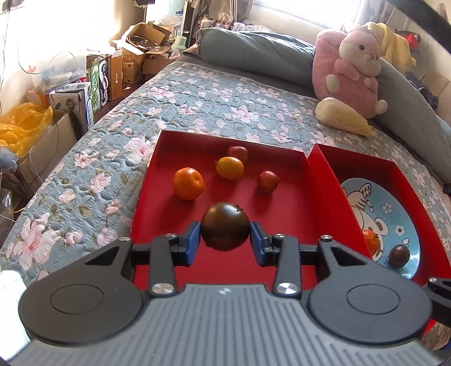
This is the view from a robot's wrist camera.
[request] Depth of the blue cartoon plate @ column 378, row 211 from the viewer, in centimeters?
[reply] Estimated at 31.3 cm.
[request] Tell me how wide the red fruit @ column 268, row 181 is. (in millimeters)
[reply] About 29 mm, judging by the image.
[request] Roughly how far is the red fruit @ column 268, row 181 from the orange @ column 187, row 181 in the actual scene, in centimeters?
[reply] ~11.3 cm
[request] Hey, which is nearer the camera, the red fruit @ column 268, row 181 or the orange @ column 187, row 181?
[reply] Going with the orange.
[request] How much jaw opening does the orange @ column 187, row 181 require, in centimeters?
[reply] Around 3.7 cm, I'd say.
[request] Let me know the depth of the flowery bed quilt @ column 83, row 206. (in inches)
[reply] Roughly 8.1 in.
